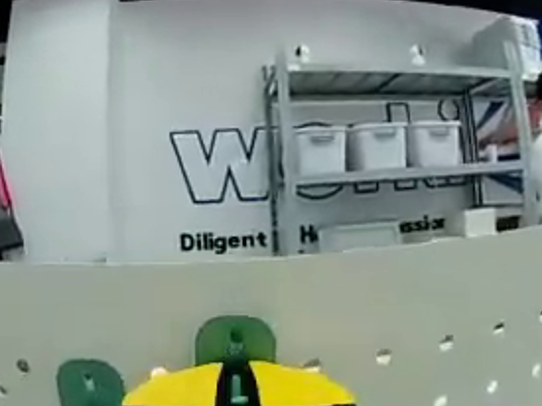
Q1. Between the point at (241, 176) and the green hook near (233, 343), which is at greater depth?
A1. The point at (241, 176)

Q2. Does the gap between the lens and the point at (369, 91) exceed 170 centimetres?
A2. Yes

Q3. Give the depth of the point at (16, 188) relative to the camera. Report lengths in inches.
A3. 83.4 inches

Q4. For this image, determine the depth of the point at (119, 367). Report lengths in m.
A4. 0.128 metres

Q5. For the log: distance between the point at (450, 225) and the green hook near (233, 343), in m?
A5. 2.718 metres

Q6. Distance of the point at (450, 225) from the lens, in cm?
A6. 256.6 centimetres

